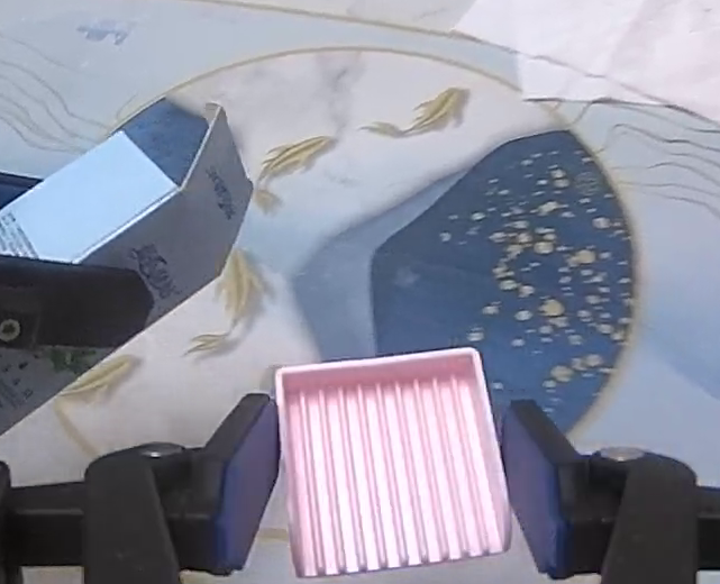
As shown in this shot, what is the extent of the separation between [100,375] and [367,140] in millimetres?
155

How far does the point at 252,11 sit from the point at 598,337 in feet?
0.85

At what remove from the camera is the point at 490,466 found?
5.95 inches

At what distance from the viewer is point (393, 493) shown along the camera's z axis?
149 mm

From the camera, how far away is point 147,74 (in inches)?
15.89

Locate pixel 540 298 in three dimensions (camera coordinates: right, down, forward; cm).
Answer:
(6.8, 0.3, 31.2)

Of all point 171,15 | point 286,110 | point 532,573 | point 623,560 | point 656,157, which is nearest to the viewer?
point 623,560

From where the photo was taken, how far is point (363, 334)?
306 millimetres

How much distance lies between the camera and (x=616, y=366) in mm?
291

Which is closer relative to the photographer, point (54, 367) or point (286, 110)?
point (54, 367)

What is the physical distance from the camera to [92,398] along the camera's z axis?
29.3 centimetres

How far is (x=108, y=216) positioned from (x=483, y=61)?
263 millimetres

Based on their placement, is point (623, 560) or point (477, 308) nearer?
point (623, 560)

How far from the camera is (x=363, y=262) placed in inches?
12.83

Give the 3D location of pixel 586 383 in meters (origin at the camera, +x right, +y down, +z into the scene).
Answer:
(0.080, 0.033, 0.288)

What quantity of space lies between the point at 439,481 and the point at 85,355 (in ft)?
0.29

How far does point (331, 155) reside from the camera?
14.26 inches

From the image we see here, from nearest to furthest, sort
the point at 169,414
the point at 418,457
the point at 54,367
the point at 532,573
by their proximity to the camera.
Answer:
the point at 418,457
the point at 54,367
the point at 532,573
the point at 169,414

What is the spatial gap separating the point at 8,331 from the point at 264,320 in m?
0.16

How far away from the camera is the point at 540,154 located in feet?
1.17

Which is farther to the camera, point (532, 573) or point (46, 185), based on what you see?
point (532, 573)

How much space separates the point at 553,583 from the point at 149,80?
301mm

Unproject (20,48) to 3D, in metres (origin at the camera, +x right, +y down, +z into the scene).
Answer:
(-0.191, -0.132, 0.426)
